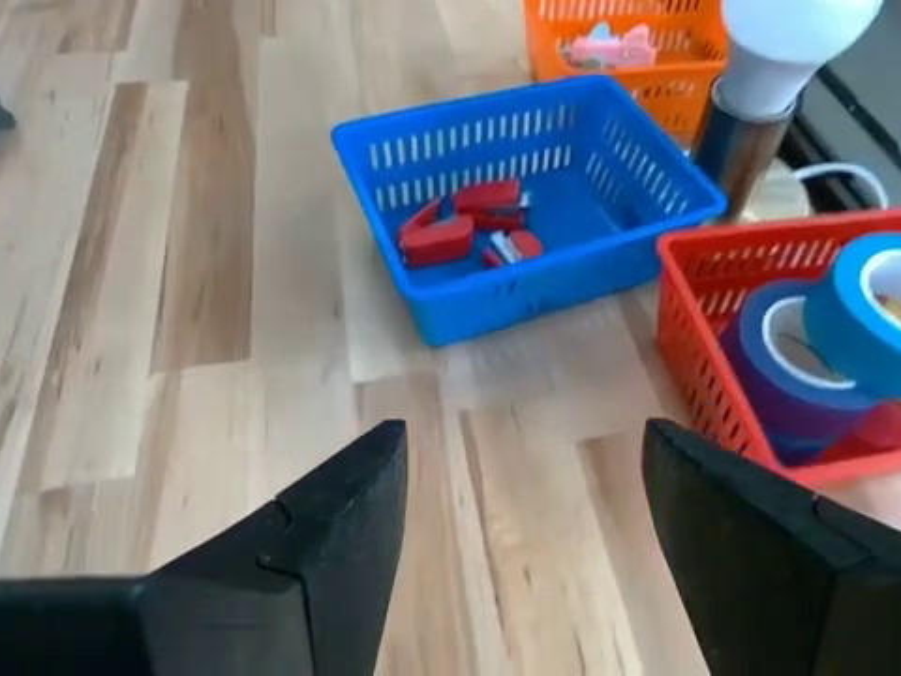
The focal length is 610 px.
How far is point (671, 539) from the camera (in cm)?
9.4
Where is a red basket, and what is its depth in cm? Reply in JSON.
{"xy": [721, 261], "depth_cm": 27.2}
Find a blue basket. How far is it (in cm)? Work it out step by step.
Pixel: (564, 134)
Edges: (503, 91), (571, 305)
Apparent size = sqrt((571 - 503)^2 + (305 - 91)^2) = 225 px
Real size: about 11.8 cm
Depth = focal length * real size / apparent size = 610 * 11.8 / 225 = 32.0 cm
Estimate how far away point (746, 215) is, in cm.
32.7
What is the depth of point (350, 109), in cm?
38.9
